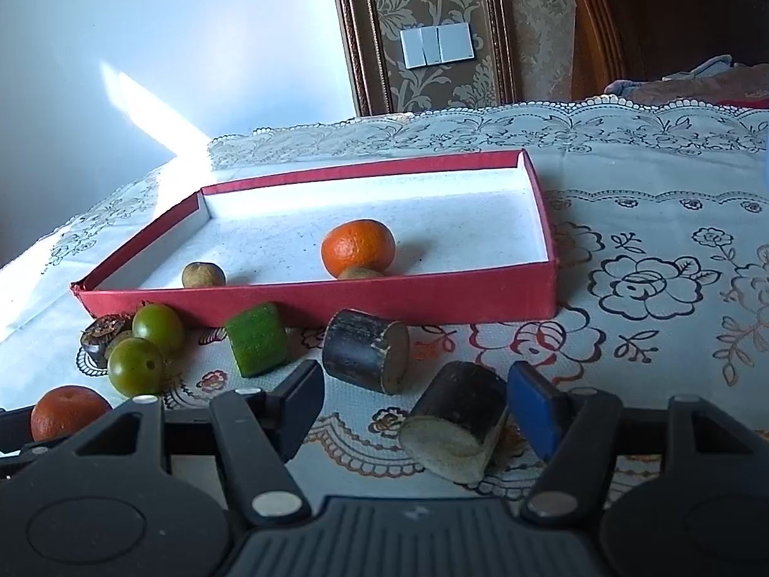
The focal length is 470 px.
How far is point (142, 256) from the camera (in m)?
0.347
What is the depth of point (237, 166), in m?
0.615
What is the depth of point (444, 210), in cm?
36.7
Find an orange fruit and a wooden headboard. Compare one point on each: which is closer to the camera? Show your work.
Orange fruit: at (360, 243), depth ≈ 26.4 cm
Wooden headboard: at (648, 18), depth ≈ 114.9 cm
Depths: 26.4 < 114.9
Closer: orange fruit
